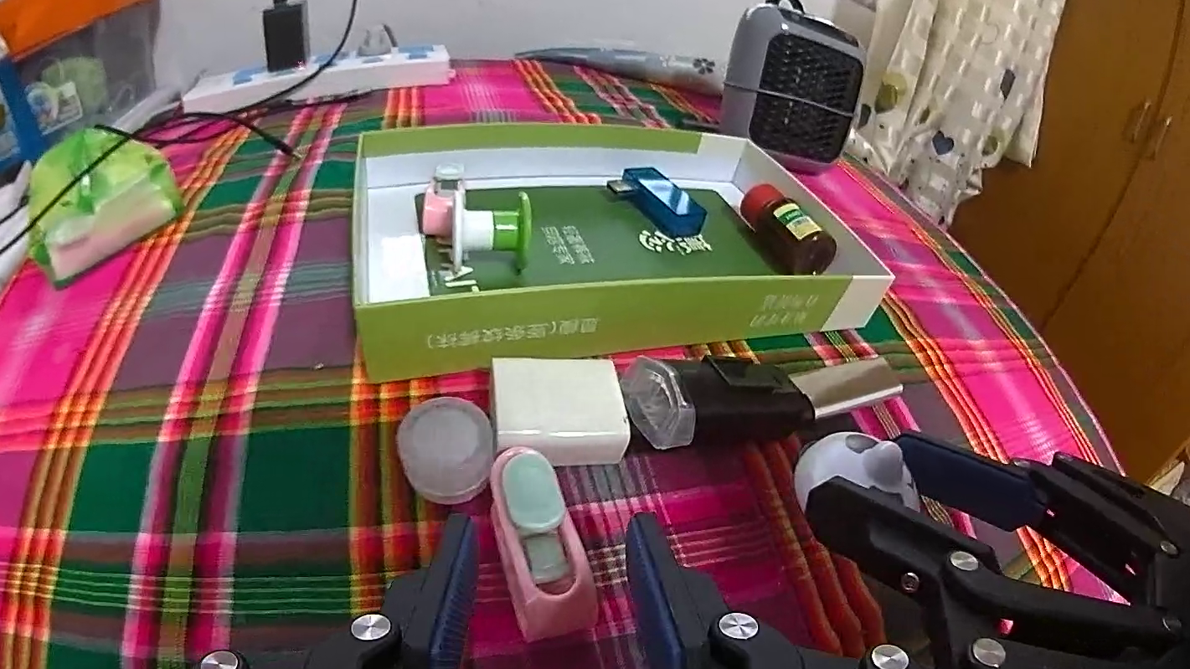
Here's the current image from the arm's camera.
In reality, the white block is 39 millimetres wide.
Of the pair the grey fan heater and the green-and-white box, the one farther out is the grey fan heater.
The white power strip and the white block differ in depth, and the closer of them is the white block.
Depth comparison of the pink-and-mint case and the pink-and-green toy: the farther is the pink-and-green toy.
From the viewpoint of this photo, the brown bottle is 232 millimetres away.
